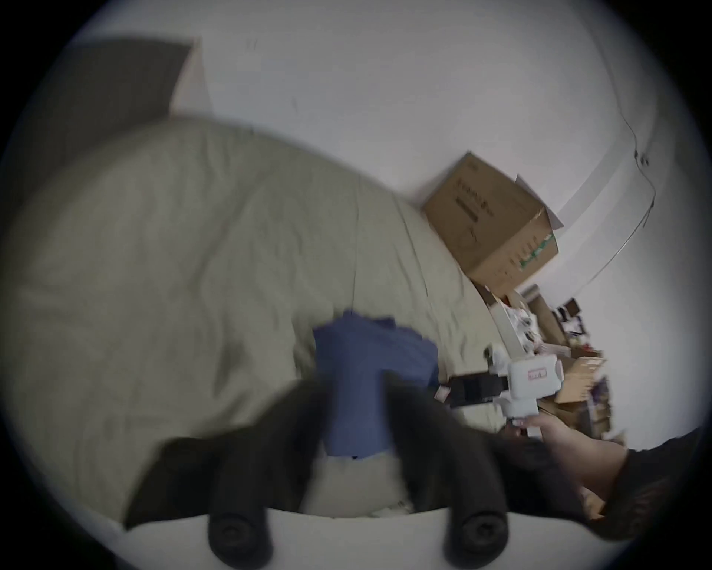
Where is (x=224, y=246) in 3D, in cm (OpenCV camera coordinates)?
(-18.7, -5.5, 25.9)

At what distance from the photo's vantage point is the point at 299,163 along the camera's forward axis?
60.9cm

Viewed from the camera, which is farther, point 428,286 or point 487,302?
point 487,302

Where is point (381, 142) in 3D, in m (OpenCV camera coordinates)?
(0.123, -0.717, 0.893)

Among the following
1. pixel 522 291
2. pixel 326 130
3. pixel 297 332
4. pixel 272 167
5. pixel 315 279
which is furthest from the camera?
pixel 522 291

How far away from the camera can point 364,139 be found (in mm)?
867

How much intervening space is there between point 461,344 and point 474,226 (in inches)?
27.02

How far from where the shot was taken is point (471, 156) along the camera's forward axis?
95.7cm

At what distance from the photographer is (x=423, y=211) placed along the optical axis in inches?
47.61

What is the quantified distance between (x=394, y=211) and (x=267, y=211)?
578mm

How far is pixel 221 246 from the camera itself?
0.26 meters

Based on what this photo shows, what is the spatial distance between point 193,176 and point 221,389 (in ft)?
1.31

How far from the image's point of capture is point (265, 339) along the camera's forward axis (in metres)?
0.22

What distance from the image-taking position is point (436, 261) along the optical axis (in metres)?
0.72

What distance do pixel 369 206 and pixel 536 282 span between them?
2696 millimetres

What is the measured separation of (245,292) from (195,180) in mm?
281

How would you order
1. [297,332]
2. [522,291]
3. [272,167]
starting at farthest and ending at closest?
[522,291], [272,167], [297,332]

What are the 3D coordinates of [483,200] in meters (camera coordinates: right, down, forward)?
(0.630, -0.424, 0.867)

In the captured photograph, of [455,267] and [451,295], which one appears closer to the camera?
[451,295]

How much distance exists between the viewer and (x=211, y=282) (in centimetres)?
21.7

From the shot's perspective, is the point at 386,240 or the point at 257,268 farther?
the point at 386,240

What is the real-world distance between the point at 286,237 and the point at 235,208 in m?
0.11

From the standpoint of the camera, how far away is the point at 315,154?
0.78 metres
